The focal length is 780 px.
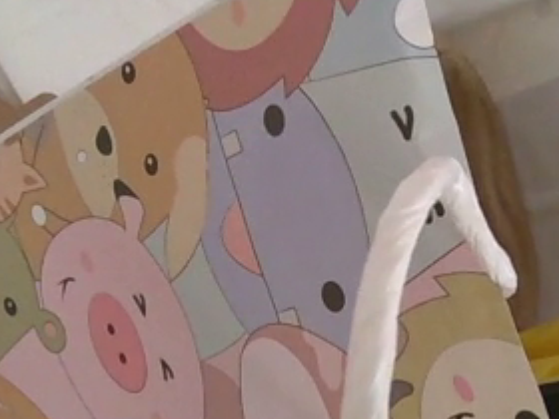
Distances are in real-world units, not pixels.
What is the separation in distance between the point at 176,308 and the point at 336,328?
43 mm

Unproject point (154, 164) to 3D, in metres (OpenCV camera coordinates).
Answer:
(-0.026, -0.009, 0.168)

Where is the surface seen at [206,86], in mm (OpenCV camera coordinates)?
(-13, -23, 154)

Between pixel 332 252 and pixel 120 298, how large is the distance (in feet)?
0.207

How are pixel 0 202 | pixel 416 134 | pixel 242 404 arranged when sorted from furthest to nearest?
pixel 0 202 > pixel 242 404 > pixel 416 134

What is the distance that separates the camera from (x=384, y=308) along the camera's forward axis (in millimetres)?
76

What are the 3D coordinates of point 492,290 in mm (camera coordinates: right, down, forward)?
(34, 13, 122)

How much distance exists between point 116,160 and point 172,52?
3.0 cm

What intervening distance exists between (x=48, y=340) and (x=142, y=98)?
0.074m

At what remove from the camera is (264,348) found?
15.5 centimetres

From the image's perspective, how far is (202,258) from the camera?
0.162 meters

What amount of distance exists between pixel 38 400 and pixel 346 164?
123 millimetres

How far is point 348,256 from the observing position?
13.9cm

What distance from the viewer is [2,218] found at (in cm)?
20.8

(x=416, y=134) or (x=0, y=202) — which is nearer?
(x=416, y=134)

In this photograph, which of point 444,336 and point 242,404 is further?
point 242,404

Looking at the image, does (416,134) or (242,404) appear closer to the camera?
(416,134)

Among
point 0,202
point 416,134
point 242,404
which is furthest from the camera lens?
point 0,202

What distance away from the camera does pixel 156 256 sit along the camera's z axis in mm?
172

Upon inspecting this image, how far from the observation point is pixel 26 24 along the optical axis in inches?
14.92

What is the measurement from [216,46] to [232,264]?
41 millimetres

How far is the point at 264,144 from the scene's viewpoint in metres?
0.147

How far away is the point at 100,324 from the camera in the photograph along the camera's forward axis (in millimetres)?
189
